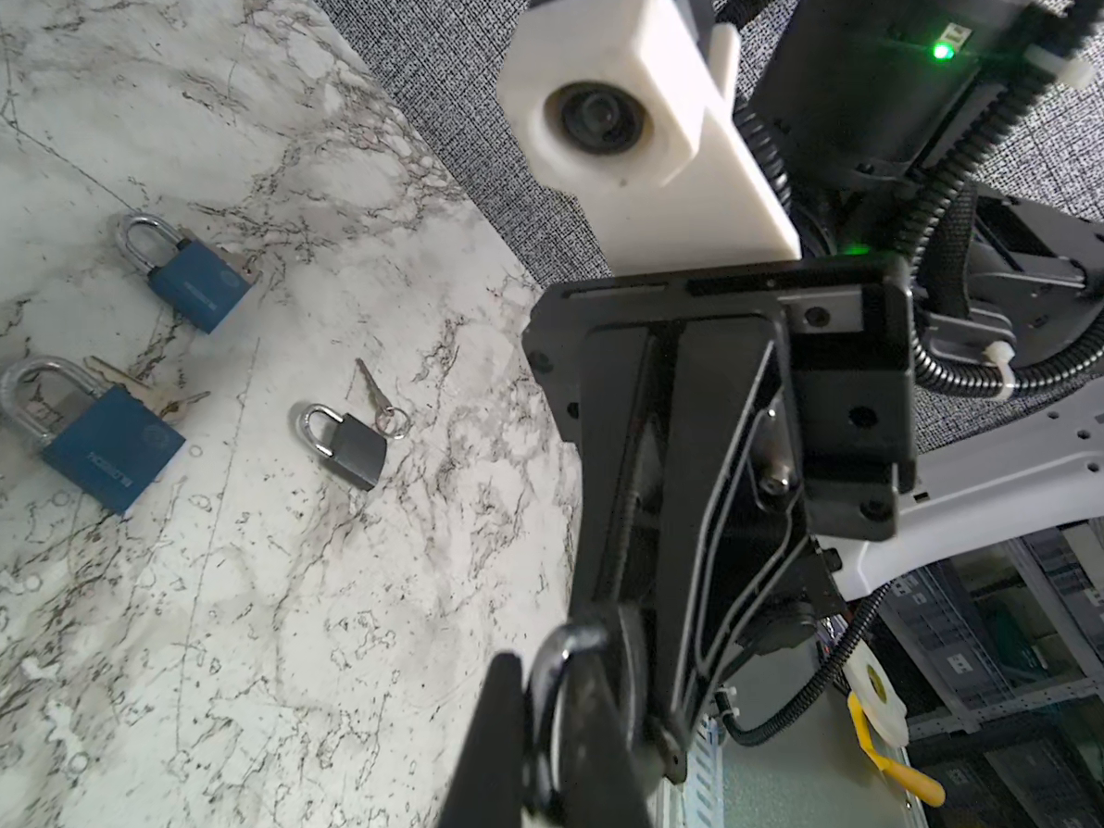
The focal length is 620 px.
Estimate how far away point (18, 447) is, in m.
0.225
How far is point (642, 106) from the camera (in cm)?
11.5
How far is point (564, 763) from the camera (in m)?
0.070
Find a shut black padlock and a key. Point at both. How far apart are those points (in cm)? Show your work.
Shut black padlock: pixel (347, 445), depth: about 33.0 cm
Key: pixel (378, 396), depth: about 38.0 cm
Difference across the image: about 2.0 cm
Depth difference = 38.0 - 33.0 = 5.0 cm
Distance = sqrt(difference across the image^2 + depth difference^2) = sqrt(2.0^2 + 5.0^2) = 5.4 cm
